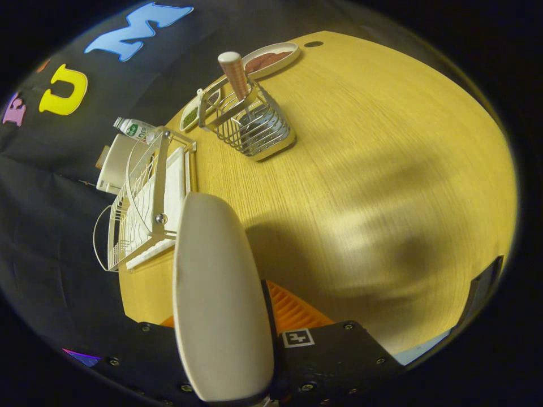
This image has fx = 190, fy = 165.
the spot at column 202, row 152 depth: 33.8cm
which farther the spot at column 262, row 172 vs the spot at column 347, row 299: The spot at column 262, row 172
the spot at column 388, row 132 z-depth: 15.2cm
further back: the spot at column 172, row 147 or the spot at column 199, row 179: The spot at column 172, row 147
the spot at column 355, row 165 observed depth: 16.5cm
